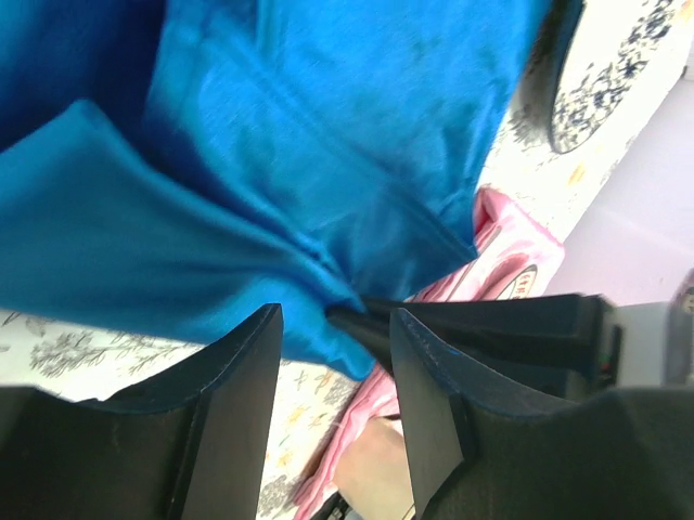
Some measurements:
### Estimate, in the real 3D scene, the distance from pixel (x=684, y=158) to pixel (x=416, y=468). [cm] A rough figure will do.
Best guess: 82 cm.

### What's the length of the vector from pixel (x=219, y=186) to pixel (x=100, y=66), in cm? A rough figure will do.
Somewhere around 5 cm.

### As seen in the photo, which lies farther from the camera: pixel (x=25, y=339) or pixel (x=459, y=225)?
Pixel (x=459, y=225), I'd say.

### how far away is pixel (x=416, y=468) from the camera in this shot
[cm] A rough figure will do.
The camera is 10 cm from pixel (x=416, y=468).

